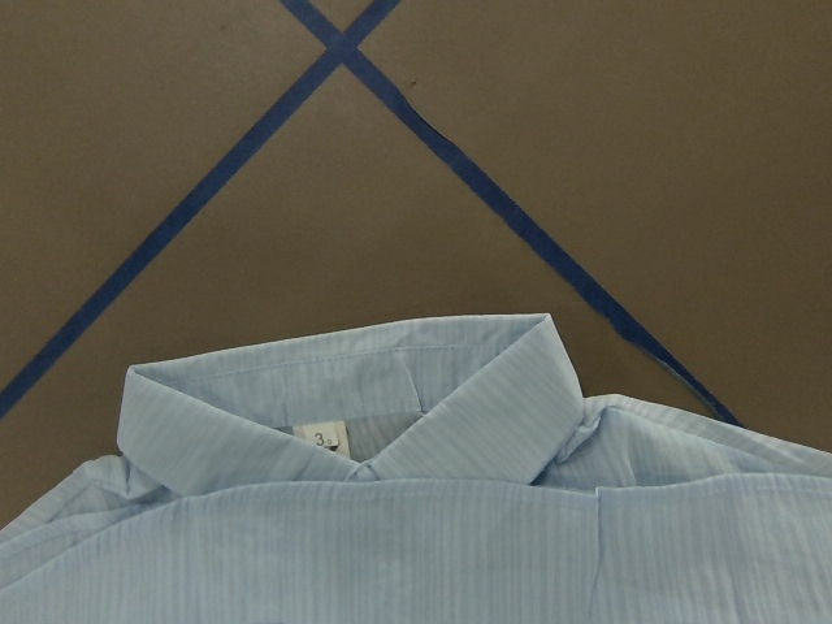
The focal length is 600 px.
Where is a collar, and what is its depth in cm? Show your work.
Position in the image: (489, 377)
Edges: (121, 412), (581, 396)
Size in the image = √((581 − 121)² + (412 − 396)²) = 460 px
True size ≈ 21.5 cm
Depth = focal length × true size ÷ size in the image = 600 × 21.5 ÷ 460 = 28.0 cm
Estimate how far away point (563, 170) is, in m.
0.278
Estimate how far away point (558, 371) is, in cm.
26.3
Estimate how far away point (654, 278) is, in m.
0.271
